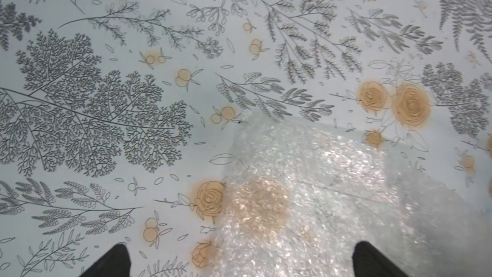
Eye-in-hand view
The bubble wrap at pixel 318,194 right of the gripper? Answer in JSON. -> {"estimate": true}
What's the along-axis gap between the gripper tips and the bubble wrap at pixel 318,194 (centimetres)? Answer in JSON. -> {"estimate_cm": 9.0}
